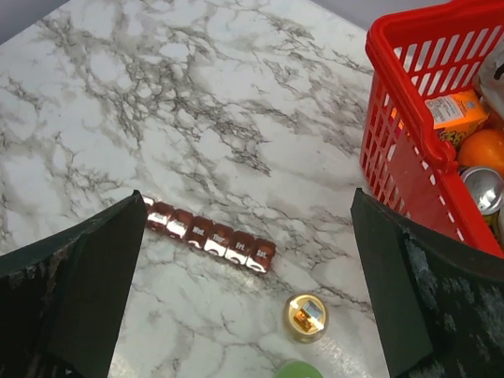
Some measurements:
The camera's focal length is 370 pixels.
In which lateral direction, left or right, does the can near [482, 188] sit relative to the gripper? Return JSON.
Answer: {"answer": "right"}
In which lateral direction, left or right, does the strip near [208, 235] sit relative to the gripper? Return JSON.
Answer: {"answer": "left"}
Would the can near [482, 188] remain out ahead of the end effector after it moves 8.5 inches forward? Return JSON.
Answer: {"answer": false}
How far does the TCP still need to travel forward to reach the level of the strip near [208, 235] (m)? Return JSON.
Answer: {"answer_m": 0.143}
